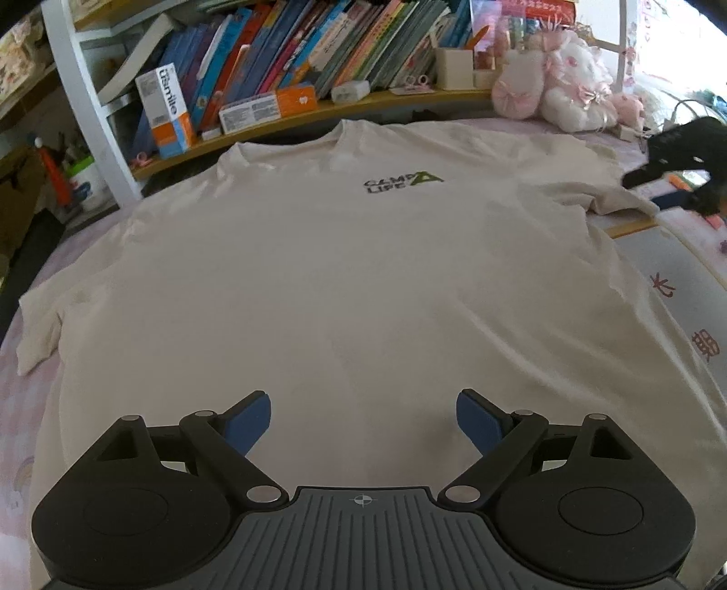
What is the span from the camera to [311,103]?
435 millimetres

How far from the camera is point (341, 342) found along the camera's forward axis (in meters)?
0.20

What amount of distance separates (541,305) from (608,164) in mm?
324

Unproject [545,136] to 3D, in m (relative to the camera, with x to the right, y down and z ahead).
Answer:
(0.263, -0.255, 0.394)

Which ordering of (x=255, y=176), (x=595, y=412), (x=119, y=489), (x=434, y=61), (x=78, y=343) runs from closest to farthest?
1. (x=119, y=489)
2. (x=595, y=412)
3. (x=78, y=343)
4. (x=255, y=176)
5. (x=434, y=61)

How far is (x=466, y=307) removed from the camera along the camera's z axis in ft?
0.68

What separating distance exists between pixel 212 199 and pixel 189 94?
0.24 m

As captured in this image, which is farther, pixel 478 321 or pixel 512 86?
pixel 512 86

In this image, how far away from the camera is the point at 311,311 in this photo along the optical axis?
22.2 centimetres

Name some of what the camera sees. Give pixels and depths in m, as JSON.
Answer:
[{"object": "cream T-shirt", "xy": [345, 282], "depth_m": 0.235}, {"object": "bookshelf", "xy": [318, 49], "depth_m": 0.414}]

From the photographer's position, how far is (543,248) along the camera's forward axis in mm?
227

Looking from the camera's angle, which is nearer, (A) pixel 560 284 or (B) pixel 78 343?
(A) pixel 560 284

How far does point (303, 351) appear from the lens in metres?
0.20

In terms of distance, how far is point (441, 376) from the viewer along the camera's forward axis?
17.8cm

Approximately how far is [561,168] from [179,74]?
1.873ft

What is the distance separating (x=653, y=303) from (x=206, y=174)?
0.52 metres

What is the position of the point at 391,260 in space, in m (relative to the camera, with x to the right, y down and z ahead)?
(0.020, -0.037, 0.243)

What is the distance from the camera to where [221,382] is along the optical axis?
0.632ft
